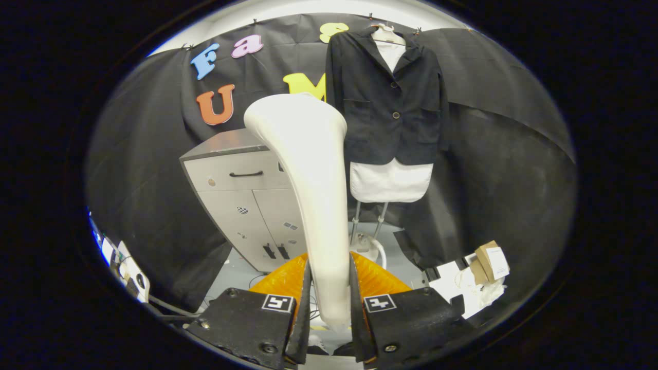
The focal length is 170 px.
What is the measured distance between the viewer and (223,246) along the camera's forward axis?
1.092 m

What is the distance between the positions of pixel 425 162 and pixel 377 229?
0.669 meters

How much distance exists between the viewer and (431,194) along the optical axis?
105.7 cm

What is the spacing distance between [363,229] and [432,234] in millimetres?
577

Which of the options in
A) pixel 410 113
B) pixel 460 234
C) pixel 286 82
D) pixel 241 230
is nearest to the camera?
pixel 410 113

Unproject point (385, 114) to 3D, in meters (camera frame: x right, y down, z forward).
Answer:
(0.165, -0.269, 0.457)

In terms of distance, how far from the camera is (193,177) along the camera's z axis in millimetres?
399

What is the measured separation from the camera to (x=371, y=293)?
76 millimetres

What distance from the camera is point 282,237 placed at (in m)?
0.619

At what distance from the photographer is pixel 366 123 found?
18.58 inches

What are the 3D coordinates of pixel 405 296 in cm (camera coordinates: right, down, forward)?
(3.7, 6.4, 6.0)

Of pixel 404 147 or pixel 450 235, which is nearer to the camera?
pixel 404 147

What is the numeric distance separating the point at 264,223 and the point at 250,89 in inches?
32.05

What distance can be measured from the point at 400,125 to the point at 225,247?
1542 mm

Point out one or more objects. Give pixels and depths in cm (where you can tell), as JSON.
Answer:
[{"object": "cream-white garment steamer", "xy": [308, 169]}, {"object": "grey cabinet", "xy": [242, 196], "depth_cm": 47.7}, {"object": "white garment", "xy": [389, 180], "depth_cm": 57.8}, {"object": "dark jacket", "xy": [390, 108], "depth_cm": 44.7}]

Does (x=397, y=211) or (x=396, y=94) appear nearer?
(x=396, y=94)

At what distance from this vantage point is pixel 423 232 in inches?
46.51

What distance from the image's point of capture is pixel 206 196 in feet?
1.493
